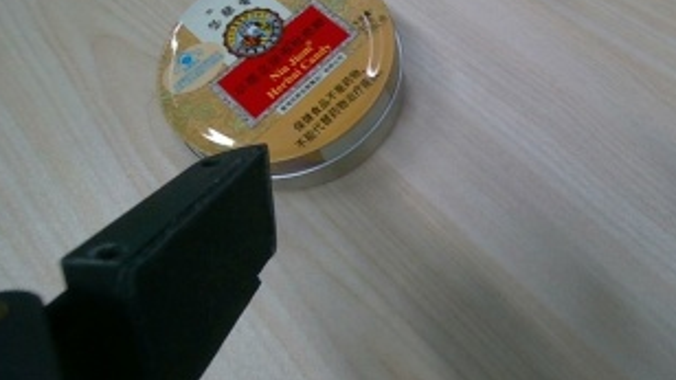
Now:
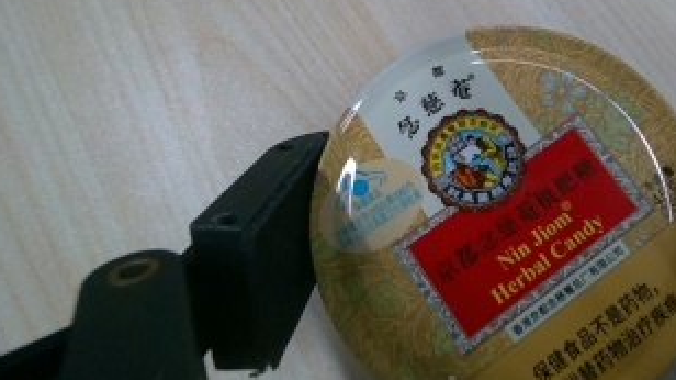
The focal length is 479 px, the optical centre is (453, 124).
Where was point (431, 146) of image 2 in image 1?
[228, 31]
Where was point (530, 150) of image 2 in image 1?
[286, 21]
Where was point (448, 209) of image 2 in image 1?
[240, 59]
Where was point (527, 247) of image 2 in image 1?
[287, 67]
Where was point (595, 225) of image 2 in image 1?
[326, 48]
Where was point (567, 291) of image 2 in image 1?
[311, 83]
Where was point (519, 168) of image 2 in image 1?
[280, 31]
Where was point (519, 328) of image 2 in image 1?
[284, 107]
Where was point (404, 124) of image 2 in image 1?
[212, 24]
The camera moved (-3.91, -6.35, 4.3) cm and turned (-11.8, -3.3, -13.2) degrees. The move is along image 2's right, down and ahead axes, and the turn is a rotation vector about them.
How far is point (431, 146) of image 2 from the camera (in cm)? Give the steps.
Match in image 1: (228, 31)
Lens distortion: small
Without the rotation = (228, 31) rotated by (11.8, 3.3, 13.2) degrees = (285, -123)
Shift in y = -123 - 146 = -269 px
Pixels from centre = -123 - 124 = -247 px
Depth = (focal length * move down - pixels from centre * move ahead) / shift = (479 * (-6.35) - (-247) * 4.3) / (-269) = (-3041.65 - (-1062.1)) / (-269) = -1979.55 / (-269) = 7.4 cm
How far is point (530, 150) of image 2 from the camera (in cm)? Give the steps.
Match in image 1: (286, 21)
Lens distortion: small
Without the rotation = (286, 21) rotated by (11.8, 3.3, 13.2) degrees = (346, -121)
Shift in y = -121 - 150 = -271 px
Pixels from centre = -121 - 124 = -245 px
Depth = (focal length * move down - pixels from centre * move ahead) / shift = (479 * (-6.35) - (-245) * 4.3) / (-271) = (-3041.65 - (-1053.5)) / (-271) = -1988.15 / (-271) = 7.3 cm
